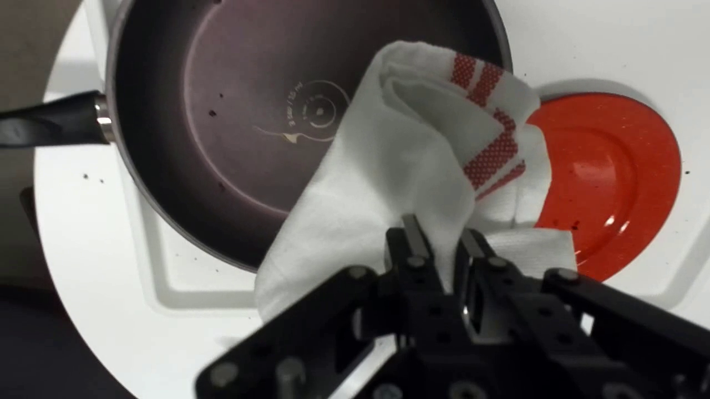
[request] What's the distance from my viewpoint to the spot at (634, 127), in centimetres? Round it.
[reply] 39
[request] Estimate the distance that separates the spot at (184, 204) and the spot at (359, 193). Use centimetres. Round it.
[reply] 26
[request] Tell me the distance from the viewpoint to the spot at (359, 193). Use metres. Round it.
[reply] 0.16
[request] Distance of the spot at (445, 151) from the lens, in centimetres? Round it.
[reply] 16
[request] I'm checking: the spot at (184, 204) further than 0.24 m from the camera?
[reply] yes
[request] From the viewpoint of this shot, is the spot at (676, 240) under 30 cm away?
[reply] no
